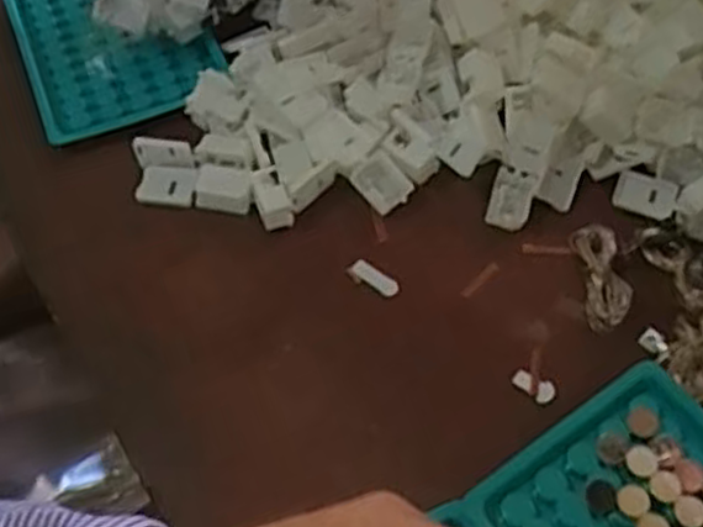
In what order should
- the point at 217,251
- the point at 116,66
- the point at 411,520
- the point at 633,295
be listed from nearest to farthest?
the point at 411,520 → the point at 633,295 → the point at 217,251 → the point at 116,66

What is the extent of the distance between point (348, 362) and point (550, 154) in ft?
0.443

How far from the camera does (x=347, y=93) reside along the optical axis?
44.1 centimetres

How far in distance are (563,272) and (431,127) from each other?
9.6 centimetres

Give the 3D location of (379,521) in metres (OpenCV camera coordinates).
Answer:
(0.007, 0.063, 0.224)

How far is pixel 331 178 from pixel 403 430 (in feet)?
0.401

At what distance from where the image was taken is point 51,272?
413 mm

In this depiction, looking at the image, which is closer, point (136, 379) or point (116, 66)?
point (136, 379)

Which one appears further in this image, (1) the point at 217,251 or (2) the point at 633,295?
(1) the point at 217,251

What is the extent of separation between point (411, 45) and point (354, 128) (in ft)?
0.195

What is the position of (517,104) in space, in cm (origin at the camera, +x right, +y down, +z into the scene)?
(7.9, -7.6, 41.9)

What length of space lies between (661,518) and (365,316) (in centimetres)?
14.6

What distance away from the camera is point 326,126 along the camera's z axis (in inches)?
16.82

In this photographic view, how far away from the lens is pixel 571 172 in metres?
0.418

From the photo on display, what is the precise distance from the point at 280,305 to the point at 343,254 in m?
0.037

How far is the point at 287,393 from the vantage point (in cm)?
38.9

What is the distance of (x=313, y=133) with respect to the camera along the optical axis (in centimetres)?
42.5

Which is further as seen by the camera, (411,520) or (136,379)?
(136,379)

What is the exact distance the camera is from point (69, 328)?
0.400 metres

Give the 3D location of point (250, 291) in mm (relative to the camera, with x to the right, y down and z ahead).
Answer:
(-45, 13, 407)

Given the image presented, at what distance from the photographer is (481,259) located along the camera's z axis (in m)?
0.402

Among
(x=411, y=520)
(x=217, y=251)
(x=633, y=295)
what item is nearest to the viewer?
(x=411, y=520)

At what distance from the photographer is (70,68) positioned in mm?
483
